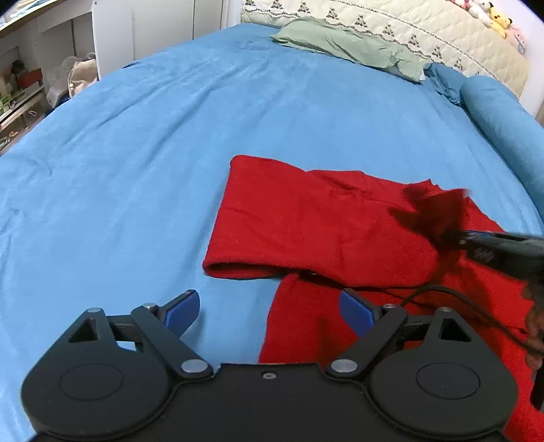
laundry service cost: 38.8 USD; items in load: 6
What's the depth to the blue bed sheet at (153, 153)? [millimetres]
approx. 283mm
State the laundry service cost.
38.8 USD
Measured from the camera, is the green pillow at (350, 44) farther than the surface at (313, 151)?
yep
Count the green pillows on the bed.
There is one green pillow.
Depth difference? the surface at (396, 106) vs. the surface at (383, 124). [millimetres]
approx. 99mm
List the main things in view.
bed, red garment, pillows, headboard, black grippers, cable
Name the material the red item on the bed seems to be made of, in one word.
fabric
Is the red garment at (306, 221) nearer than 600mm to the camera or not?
yep
